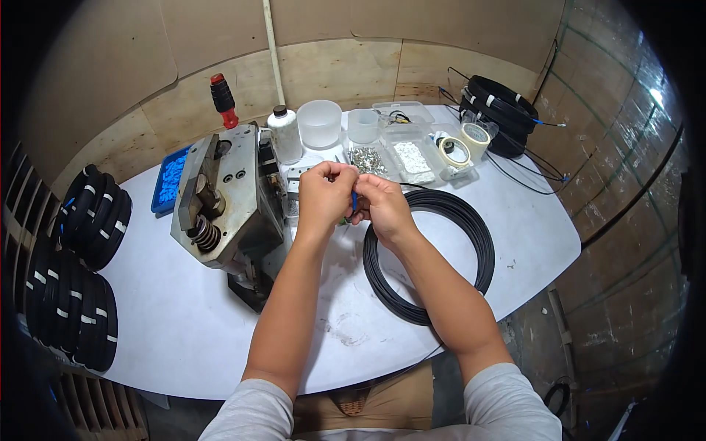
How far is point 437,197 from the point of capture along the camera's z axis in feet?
1.594

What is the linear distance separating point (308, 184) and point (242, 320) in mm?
300

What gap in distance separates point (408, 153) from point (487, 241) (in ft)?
1.039

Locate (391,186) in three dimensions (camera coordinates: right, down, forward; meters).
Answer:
(0.061, -0.054, 0.331)

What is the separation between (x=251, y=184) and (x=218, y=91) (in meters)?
0.182

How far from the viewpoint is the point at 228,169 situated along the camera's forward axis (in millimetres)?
284

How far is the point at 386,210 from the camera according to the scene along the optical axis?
30.4 centimetres

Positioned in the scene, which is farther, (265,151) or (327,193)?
(265,151)

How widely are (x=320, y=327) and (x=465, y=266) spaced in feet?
1.088

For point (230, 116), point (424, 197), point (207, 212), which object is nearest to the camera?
point (207, 212)

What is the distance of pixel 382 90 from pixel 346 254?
0.712 metres

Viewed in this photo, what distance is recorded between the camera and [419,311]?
1.219 feet

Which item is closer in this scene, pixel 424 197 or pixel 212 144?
pixel 212 144

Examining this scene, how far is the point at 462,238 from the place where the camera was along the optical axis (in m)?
0.481

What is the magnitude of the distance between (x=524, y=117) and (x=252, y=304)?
2.888ft

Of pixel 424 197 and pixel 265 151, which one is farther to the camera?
pixel 424 197

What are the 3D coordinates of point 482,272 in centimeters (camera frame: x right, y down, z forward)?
(28.2, 10.7, 41.9)

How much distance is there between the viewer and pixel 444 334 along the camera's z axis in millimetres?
310

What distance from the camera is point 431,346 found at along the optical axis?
358 mm

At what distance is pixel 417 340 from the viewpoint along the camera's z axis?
366 mm

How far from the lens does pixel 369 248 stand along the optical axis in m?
0.425

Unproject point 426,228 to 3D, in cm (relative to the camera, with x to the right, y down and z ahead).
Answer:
(17.4, 1.3, 49.9)

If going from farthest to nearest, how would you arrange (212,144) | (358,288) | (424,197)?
1. (424,197)
2. (358,288)
3. (212,144)
